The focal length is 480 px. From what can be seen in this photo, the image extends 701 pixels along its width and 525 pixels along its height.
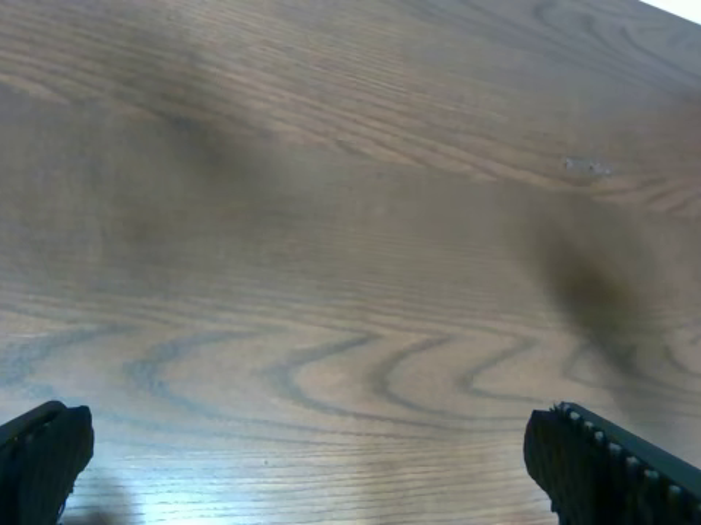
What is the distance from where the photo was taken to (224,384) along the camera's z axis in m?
0.38

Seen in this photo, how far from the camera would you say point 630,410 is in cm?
56.5

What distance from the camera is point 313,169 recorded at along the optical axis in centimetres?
45.4

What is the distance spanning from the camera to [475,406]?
47.8 centimetres

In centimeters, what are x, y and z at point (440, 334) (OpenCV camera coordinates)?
(8.7, 7.1, 47.7)

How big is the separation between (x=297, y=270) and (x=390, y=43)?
0.28 m

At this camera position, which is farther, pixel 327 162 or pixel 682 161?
pixel 682 161

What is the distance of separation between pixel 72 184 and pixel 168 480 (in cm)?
24.3

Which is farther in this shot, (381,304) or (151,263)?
(381,304)

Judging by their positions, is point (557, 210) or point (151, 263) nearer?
point (151, 263)

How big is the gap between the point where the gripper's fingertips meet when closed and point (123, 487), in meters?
0.32

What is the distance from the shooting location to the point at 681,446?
0.59m

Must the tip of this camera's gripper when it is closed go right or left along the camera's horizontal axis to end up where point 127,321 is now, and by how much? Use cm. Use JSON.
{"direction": "left", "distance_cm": 16.6}

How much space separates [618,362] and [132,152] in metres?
0.57

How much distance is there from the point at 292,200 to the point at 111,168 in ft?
0.52

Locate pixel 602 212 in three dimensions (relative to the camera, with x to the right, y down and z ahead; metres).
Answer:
(0.313, -0.063, 0.615)

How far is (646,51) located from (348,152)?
0.55m

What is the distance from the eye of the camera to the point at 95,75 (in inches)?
15.16

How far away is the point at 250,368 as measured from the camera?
1.283 ft

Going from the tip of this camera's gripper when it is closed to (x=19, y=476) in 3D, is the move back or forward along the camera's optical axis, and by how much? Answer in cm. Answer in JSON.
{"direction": "back", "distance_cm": 2.3}

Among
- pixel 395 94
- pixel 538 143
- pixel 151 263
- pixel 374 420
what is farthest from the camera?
pixel 538 143

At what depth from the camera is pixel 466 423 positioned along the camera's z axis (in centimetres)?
46.9

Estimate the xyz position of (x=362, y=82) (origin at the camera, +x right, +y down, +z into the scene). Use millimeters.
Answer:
(12, -190, 501)

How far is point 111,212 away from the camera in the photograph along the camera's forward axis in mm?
369

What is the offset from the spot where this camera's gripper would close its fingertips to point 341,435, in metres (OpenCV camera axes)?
(-0.001, 0.117, 0.318)

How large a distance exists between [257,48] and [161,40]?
9.0 centimetres

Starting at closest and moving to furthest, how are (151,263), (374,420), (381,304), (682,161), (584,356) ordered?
(151,263), (374,420), (381,304), (584,356), (682,161)
